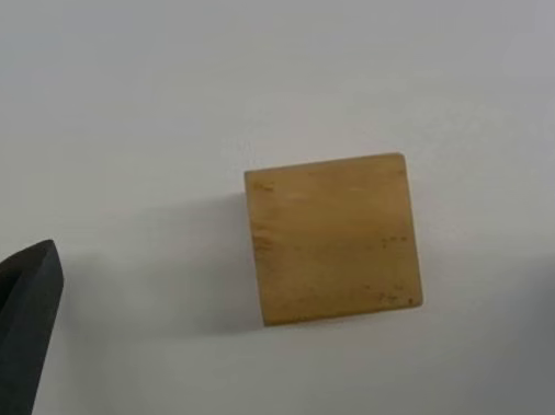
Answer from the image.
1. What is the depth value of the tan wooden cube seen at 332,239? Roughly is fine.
around 12 centimetres
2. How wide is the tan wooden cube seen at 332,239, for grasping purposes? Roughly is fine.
around 3 centimetres
